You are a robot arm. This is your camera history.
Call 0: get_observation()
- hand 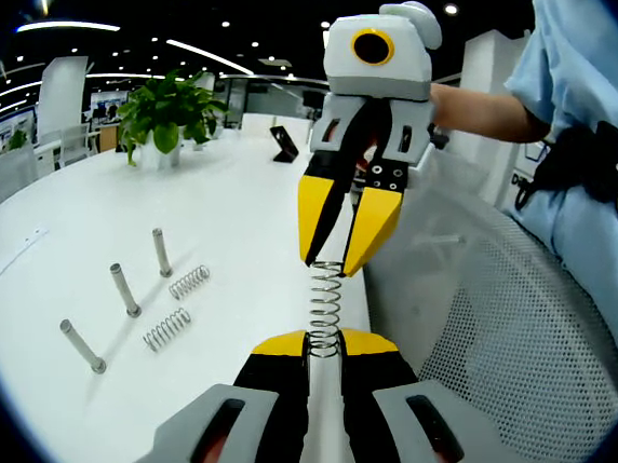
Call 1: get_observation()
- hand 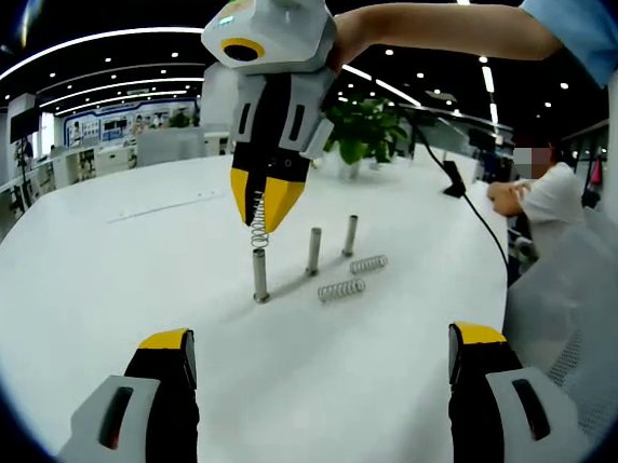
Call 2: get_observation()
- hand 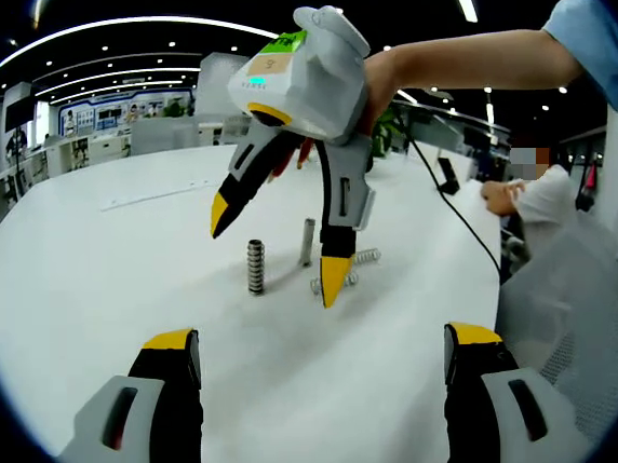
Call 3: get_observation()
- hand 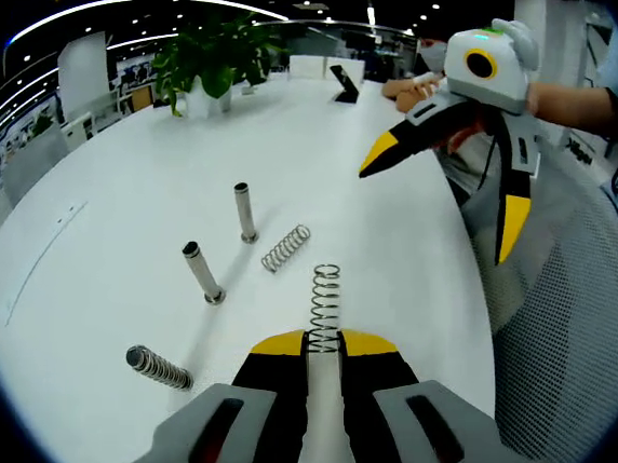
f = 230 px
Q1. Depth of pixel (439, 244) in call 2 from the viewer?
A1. 36.9 cm.

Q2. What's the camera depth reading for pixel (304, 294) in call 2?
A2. 23.3 cm.

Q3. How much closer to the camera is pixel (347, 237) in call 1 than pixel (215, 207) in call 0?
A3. 9.3 cm.

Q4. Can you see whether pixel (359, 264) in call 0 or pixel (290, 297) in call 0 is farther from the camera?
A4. Pixel (290, 297) in call 0.

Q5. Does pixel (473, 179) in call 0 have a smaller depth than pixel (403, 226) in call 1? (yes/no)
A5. No.

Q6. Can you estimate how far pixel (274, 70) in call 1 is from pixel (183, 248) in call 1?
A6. 26.5 cm.

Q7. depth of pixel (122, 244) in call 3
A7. 20.1 cm.

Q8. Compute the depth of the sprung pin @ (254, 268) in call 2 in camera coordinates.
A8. 20.9 cm.

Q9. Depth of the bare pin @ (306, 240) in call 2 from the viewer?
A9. 26.2 cm.

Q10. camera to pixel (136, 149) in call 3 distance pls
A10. 39.6 cm.

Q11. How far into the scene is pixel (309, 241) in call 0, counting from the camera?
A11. 12.1 cm.

